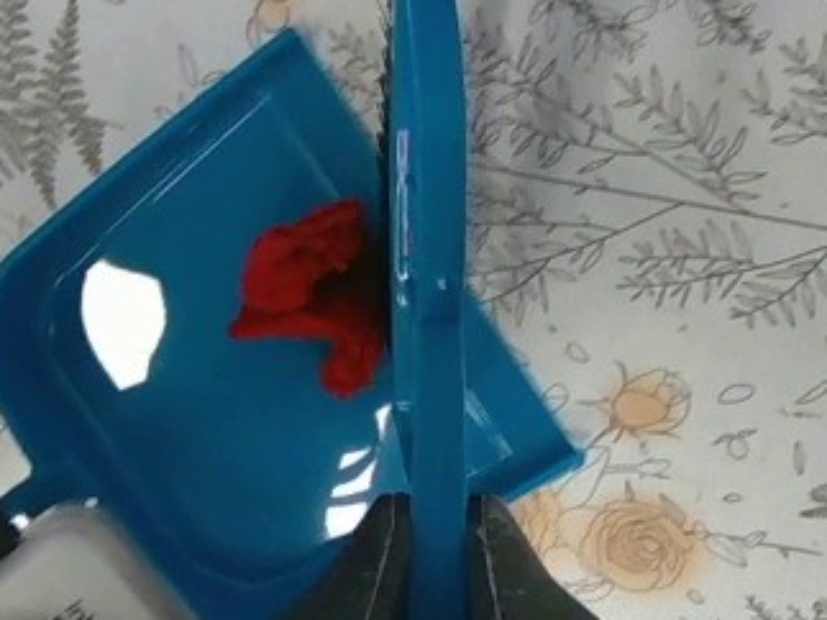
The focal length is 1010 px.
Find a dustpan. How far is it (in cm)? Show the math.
Location: (239, 472)
Opposite edges: (110, 166), (564, 436)
Size in pixels = sqrt((564 - 110)^2 + (436 - 166)^2) = 528 px
Real size ≈ 13.3 cm
Depth = focal length * real size / size in pixels = 1010 * 13.3 / 528 = 25.4 cm
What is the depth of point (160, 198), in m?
0.264
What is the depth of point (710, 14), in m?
0.218
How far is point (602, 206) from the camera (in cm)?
23.7
